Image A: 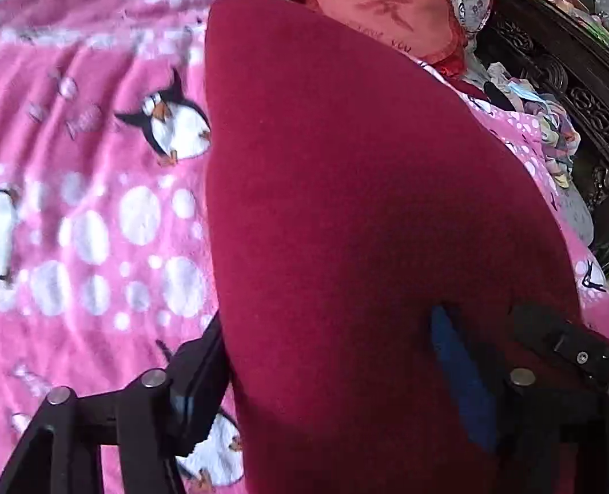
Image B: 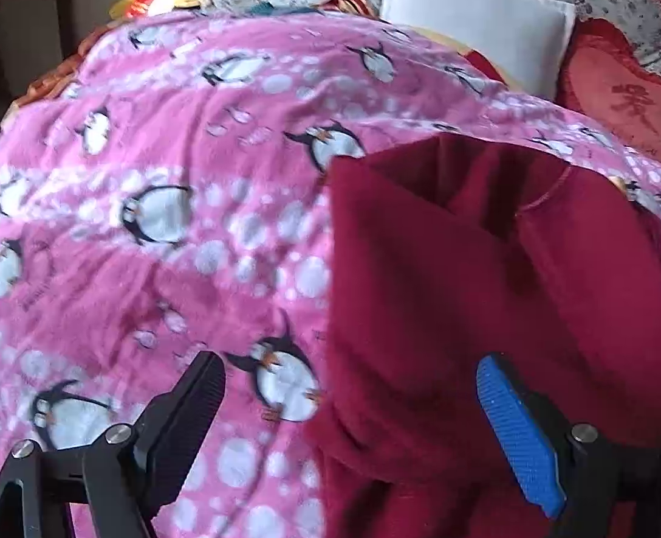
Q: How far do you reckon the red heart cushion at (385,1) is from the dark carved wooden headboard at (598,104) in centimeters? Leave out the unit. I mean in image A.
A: 62
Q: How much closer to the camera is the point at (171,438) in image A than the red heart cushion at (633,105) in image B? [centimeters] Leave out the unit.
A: 46
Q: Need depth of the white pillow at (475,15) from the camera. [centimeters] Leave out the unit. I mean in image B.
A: 53
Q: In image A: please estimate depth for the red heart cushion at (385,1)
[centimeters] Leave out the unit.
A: 56
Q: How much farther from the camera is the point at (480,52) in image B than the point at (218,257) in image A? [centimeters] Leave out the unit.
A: 43
